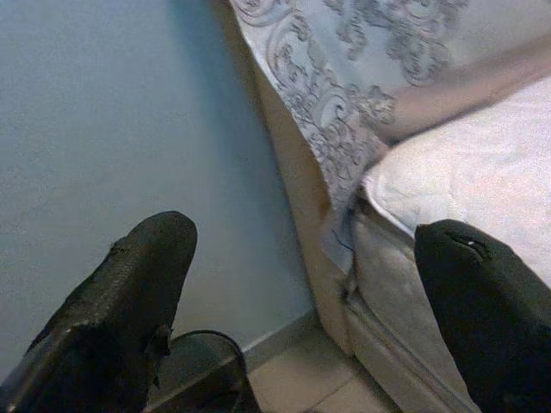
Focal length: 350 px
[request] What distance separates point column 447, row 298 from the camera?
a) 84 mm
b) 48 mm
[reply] a) 84 mm
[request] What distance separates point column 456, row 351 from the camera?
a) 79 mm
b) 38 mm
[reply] a) 79 mm
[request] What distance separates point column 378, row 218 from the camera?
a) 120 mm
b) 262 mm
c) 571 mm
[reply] c) 571 mm
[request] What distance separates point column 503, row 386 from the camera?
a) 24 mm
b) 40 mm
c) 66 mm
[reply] c) 66 mm
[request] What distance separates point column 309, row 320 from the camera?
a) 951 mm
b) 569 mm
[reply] a) 951 mm
